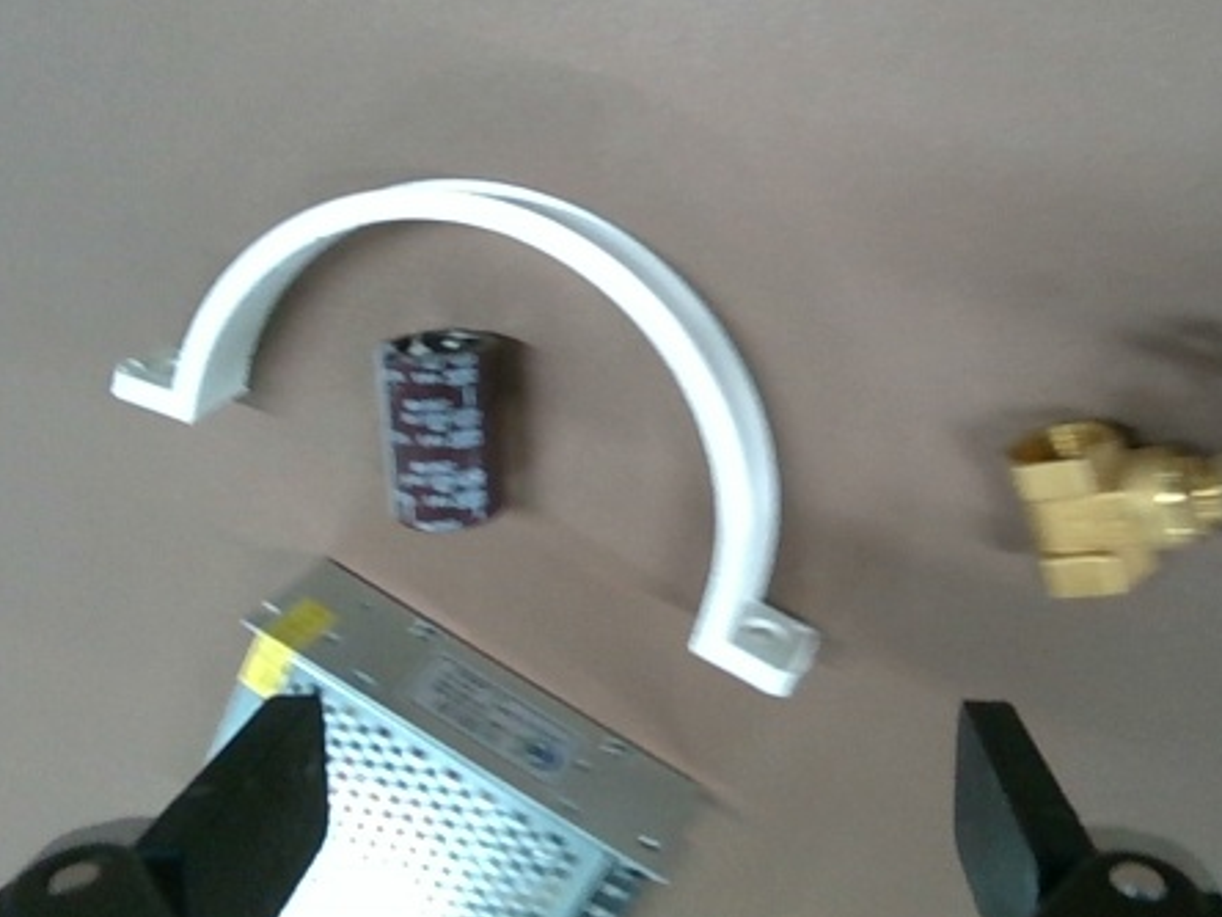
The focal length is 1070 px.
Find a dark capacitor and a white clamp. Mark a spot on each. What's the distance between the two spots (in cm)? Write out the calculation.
Dark capacitor: pixel (444, 428), depth ≈ 26.5 cm
White clamp: pixel (642, 271), depth ≈ 25.3 cm
Offset in the image plane ≈ 6.3 cm
Depth offset = 26.5 - 25.3 = 1.2 cm
Total distance = sqrt(offset in the image plane^2 + depth offset^2) = sqrt(6.3^2 + 1.2^2) = 6.4 cm
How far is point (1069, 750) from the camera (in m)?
0.276
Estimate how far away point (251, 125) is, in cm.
28.3
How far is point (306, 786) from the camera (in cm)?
14.5
